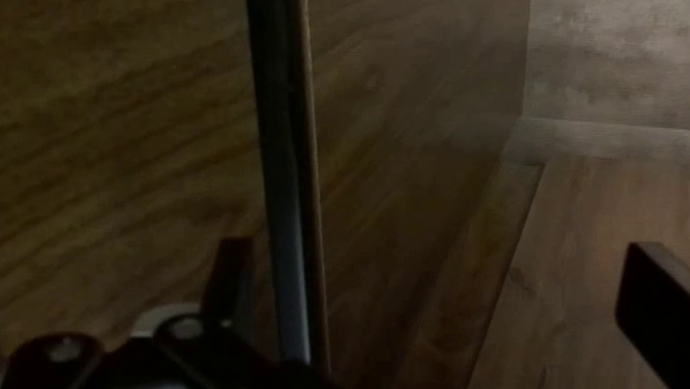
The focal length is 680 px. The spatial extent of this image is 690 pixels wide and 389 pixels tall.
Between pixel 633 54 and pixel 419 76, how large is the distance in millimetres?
543

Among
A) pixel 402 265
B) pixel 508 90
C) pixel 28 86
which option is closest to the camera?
pixel 28 86

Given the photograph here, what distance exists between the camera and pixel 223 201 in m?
0.199

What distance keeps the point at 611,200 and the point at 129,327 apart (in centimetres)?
61.2

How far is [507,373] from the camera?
18.30 inches

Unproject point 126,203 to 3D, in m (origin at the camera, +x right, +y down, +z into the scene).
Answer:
(-0.051, 0.002, 0.157)

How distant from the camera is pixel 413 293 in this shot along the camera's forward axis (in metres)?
0.437

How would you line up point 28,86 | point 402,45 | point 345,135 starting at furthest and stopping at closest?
1. point 402,45
2. point 345,135
3. point 28,86

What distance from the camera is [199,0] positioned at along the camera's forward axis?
0.174 m

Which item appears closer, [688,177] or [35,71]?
[35,71]

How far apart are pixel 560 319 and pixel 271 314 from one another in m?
0.342

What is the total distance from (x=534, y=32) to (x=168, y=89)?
767 mm

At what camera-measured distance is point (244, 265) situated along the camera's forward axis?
0.141 m

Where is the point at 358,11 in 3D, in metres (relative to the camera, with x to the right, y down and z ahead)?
(0.005, -0.076, 0.284)

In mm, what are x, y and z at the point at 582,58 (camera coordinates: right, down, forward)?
(288, -166, 850)

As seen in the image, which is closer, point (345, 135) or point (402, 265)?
point (345, 135)

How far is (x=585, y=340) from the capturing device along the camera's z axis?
1.624ft

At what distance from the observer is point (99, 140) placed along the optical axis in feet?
0.480

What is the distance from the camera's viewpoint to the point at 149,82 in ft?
0.523

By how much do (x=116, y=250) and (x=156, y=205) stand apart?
0.056ft

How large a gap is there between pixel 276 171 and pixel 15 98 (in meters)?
0.064

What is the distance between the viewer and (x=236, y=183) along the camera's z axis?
0.672 ft

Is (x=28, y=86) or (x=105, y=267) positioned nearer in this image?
(x=28, y=86)
